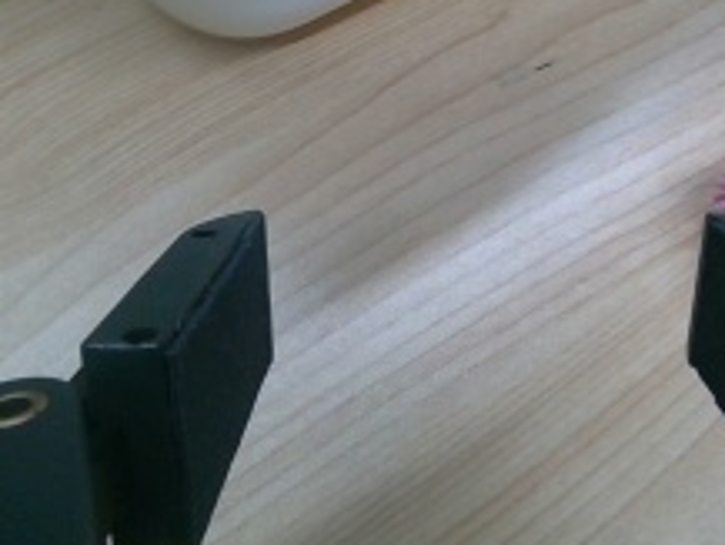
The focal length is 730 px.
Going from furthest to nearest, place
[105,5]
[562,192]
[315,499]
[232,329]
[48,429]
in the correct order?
[105,5] → [562,192] → [315,499] → [232,329] → [48,429]

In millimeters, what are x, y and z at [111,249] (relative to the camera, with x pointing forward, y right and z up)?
(179, -60, 6)

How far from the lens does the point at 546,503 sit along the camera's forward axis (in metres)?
0.153

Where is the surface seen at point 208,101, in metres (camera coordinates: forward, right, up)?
(0.194, -0.041, 0.046)

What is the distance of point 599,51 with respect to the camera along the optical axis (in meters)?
0.196

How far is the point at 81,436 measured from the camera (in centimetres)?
6.8

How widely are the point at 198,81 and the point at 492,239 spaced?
0.090 metres

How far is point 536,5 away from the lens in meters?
0.203

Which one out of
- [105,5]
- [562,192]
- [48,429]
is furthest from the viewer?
[105,5]

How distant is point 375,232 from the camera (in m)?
0.178

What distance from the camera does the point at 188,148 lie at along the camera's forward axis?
0.189 meters

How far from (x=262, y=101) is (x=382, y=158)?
3.7 cm

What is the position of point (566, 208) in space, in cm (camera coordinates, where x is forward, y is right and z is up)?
(17.8, 5.1, 1.6)

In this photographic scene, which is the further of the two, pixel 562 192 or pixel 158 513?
pixel 562 192

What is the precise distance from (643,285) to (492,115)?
5.9 cm

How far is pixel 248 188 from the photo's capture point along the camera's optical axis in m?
0.184

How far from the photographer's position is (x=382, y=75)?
19.6 centimetres

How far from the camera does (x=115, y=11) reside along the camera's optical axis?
0.207 metres

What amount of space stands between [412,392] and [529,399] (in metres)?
0.026

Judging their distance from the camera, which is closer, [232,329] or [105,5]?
[232,329]

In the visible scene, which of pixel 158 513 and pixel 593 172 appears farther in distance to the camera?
pixel 593 172

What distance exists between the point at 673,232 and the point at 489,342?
0.180 feet

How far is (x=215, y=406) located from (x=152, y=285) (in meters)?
0.015
